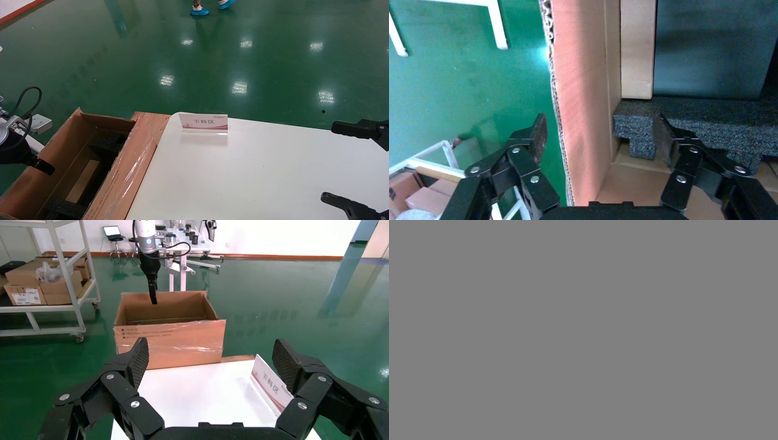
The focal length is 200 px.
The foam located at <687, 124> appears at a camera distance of 27.6 cm.
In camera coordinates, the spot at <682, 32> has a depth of 30.8 cm.
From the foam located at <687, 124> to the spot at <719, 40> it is 13.7 cm.
